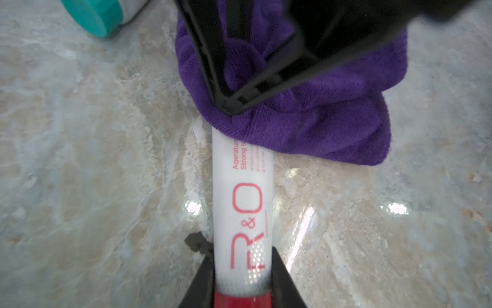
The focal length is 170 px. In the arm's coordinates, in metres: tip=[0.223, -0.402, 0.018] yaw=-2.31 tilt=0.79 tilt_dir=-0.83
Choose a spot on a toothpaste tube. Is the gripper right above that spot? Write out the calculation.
Toothpaste tube: at (241, 202)
Where the gripper would land: (243, 252)
Gap right in the image: about -0.002 m
Gap up in the image: about 0.023 m
Image right, in the arm's axes = (cos(yaw), sin(yaw)) = (cos(-2.31), sin(-2.31)) = (-0.674, -0.739)
Image up, in the arm's axes = (-sin(yaw), cos(yaw)) = (0.739, -0.674)
Move = gap right * image right + gap up * image up = -0.002 * (-0.674, -0.739) + 0.023 * (0.739, -0.674) = (0.018, -0.014) m
Goal = tip + move = (0.223, -0.402) + (0.018, -0.014) = (0.241, -0.416) m
Distance to move = sqrt(0.018^2 + (-0.014)^2) = 0.023 m
Lined up (within 0.02 m)? 0.023 >= 0.02, so no
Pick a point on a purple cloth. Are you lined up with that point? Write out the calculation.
Purple cloth: at (306, 127)
Where the gripper would land: (243, 252)
Gap right in the image: about 0.035 m
Gap up in the image: about 0.063 m
Image right, in the arm's axes = (cos(yaw), sin(yaw)) = (cos(-2.31), sin(-2.31)) = (-0.674, -0.739)
Image up, in the arm's axes = (-sin(yaw), cos(yaw)) = (0.739, -0.674)
Move = gap right * image right + gap up * image up = 0.035 * (-0.674, -0.739) + 0.063 * (0.739, -0.674) = (0.023, -0.068) m
Goal = tip + move = (0.223, -0.402) + (0.023, -0.068) = (0.246, -0.470) m
Distance to move = sqrt(0.023^2 + (-0.068)^2) = 0.072 m
Lined up (within 0.02 m)? 0.072 >= 0.02, so no
